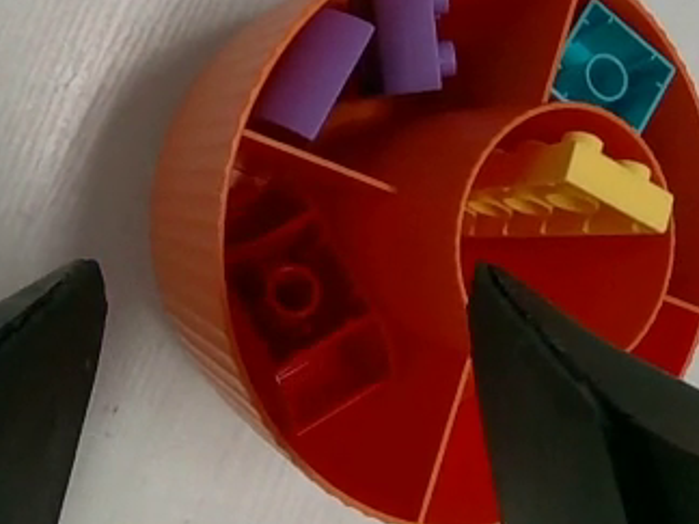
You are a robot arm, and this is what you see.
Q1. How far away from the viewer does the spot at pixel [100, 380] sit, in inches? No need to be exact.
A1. 10 in.

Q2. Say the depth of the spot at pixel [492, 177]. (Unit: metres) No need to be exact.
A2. 0.20 m.

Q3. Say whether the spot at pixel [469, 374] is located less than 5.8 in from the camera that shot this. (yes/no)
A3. No.

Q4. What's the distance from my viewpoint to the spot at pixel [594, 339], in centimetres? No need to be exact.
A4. 11 cm.

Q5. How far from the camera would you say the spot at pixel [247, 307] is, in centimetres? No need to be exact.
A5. 22 cm.

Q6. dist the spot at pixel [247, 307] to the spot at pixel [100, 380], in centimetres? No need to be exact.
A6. 7 cm.

